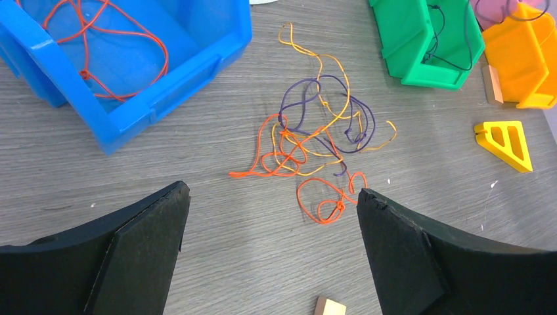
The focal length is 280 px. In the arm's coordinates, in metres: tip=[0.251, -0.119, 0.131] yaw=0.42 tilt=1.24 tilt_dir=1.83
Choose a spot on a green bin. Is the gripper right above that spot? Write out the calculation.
Green bin: at (406, 19)
Where the gripper would land: (217, 218)
Gap right in the picture ≈ 0.220 m
Gap up in the picture ≈ 0.265 m
Picture right, in the arm's axes = (cos(yaw), sin(yaw)) = (cos(0.42), sin(0.42)) = (0.913, 0.408)
Picture up, in the arm's axes = (-sin(yaw), cos(yaw)) = (-0.408, 0.913)
Move = gap right × picture right + gap up × picture up = 0.220 × (0.913, 0.408) + 0.265 × (-0.408, 0.913) = (0.093, 0.332) m
New position = tip + move = (0.251, -0.119) + (0.093, 0.332) = (0.344, 0.213) m
Distance to move = √(0.093² + 0.332²) = 0.345 m
Lined up (within 0.02 m)? 0.345 ≥ 0.02, so no
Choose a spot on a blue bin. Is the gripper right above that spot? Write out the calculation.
Blue bin: at (201, 27)
Where the gripper would land: (217, 218)
Gap right in the picture ≈ -0.035 m
Gap up in the picture ≈ 0.171 m
Picture right, in the arm's axes = (cos(yaw), sin(yaw)) = (cos(0.42), sin(0.42)) = (0.913, 0.408)
Picture up, in the arm's axes = (-sin(yaw), cos(yaw)) = (-0.408, 0.913)
Move = gap right × picture right + gap up × picture up = -0.035 × (0.913, 0.408) + 0.171 × (-0.408, 0.913) = (-0.102, 0.142) m
New position = tip + move = (0.251, -0.119) + (-0.102, 0.142) = (0.149, 0.023) m
Distance to move = √((-0.102)² + 0.142²) = 0.175 m
Lined up (within 0.02 m)? 0.175 ≥ 0.02, so no
